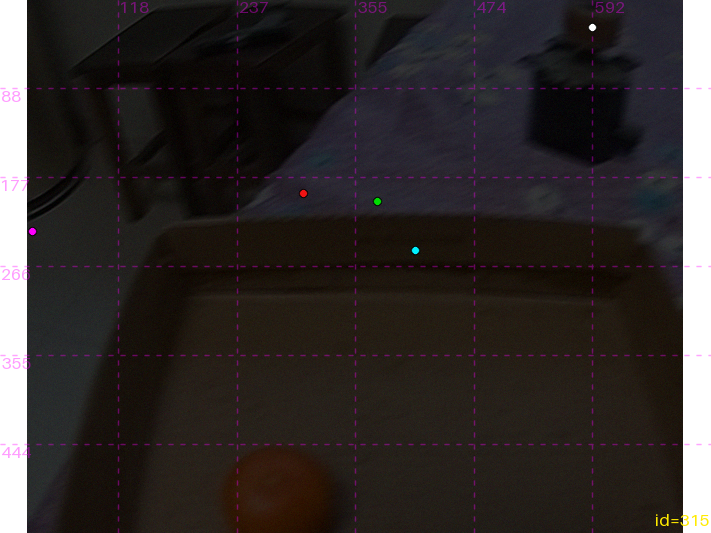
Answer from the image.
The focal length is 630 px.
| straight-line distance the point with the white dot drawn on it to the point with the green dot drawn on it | 157 mm |
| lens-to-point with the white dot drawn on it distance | 318 mm |
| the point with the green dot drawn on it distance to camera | 315 mm |
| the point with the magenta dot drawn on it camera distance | 1689 mm |
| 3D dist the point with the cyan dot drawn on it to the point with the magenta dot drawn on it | 1735 mm |
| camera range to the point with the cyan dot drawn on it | 256 mm |
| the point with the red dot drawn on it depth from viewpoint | 329 mm |
